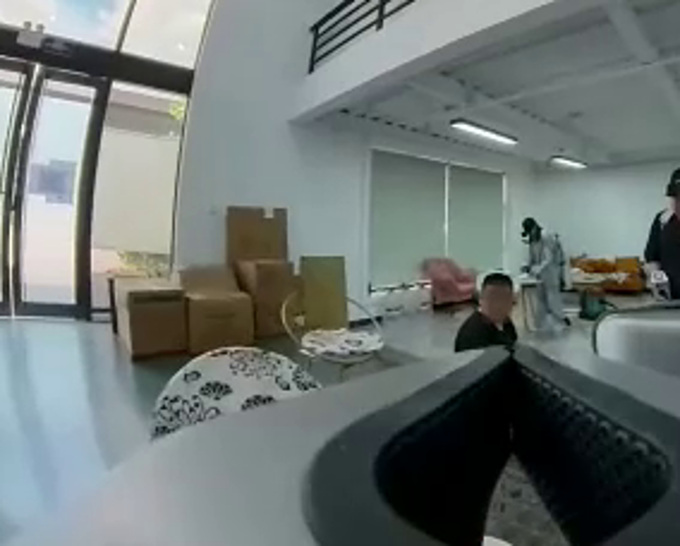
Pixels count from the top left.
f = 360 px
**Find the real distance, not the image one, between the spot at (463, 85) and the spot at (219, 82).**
Around 272 cm.

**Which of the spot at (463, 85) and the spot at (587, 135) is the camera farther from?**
The spot at (587, 135).

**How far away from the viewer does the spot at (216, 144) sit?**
Around 405 cm.

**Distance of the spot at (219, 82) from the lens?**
Around 394 cm.

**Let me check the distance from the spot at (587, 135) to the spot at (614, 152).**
Around 110 cm.

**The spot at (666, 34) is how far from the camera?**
Around 148 cm.

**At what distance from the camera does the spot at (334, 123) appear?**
Around 454 cm.

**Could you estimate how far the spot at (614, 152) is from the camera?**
Around 450 cm.

